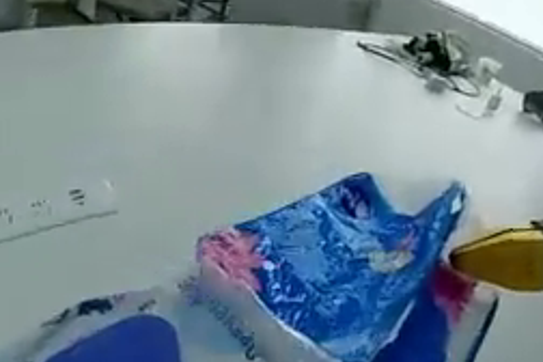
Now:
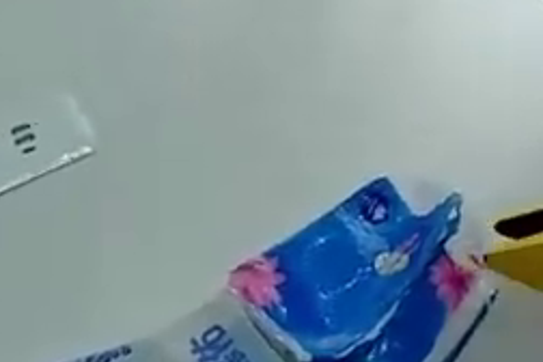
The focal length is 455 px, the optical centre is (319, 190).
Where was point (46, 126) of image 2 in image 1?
[89, 192]
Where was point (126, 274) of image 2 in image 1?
[141, 267]
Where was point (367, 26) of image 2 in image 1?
[296, 144]
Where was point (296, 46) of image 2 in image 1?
[245, 157]
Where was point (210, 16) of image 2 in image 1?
[188, 137]
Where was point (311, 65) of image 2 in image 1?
[254, 168]
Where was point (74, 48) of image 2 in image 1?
[102, 151]
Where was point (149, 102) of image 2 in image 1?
[152, 185]
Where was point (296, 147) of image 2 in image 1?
[242, 213]
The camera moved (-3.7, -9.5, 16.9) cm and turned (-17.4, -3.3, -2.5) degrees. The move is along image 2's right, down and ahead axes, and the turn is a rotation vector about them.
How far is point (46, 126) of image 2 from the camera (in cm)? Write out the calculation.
In image 1: (89, 192)
Lens distortion: too large to triangulate
Estimated depth ≈ 24.2 cm
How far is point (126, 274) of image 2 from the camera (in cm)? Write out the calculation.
In image 1: (141, 267)
Lens distortion: too large to triangulate
Estimated depth ≈ 20.5 cm
